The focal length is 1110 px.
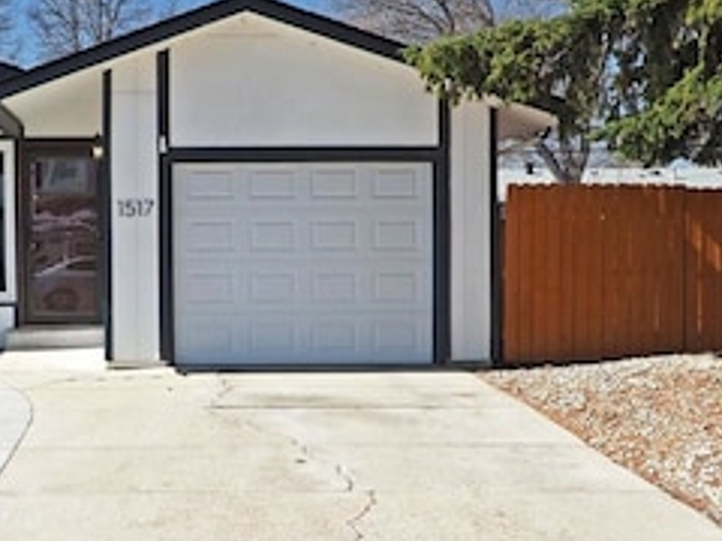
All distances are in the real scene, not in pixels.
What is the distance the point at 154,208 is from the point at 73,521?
20.3 ft

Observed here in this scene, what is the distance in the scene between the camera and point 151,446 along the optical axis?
8079 millimetres

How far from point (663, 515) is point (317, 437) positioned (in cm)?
274

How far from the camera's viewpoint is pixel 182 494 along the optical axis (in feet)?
22.2

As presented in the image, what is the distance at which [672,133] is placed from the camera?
469 inches

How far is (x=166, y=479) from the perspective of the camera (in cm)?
710

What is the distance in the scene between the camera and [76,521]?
611 cm

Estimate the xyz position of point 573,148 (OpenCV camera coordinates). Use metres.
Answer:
(5.11, -3.05, 28.89)

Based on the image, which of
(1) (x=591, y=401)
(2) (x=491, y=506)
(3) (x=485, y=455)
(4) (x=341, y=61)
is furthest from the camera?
(4) (x=341, y=61)

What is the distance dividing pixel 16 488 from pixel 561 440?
164 inches

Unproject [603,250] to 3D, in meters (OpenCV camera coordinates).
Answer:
(2.62, -0.23, 13.06)

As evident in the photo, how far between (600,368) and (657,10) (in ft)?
12.5

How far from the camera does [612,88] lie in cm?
1095

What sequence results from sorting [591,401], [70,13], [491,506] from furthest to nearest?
[70,13]
[591,401]
[491,506]

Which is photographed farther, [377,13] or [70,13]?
[70,13]

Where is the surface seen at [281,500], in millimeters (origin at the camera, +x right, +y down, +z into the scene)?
(-497, 1387, 6743)

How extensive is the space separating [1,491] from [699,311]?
892cm

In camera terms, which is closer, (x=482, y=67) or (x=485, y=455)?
(x=485, y=455)

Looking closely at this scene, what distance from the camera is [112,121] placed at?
11868mm

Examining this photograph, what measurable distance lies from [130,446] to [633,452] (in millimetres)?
3602

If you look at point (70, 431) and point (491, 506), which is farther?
point (70, 431)

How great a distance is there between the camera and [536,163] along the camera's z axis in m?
31.0

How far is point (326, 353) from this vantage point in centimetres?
1235
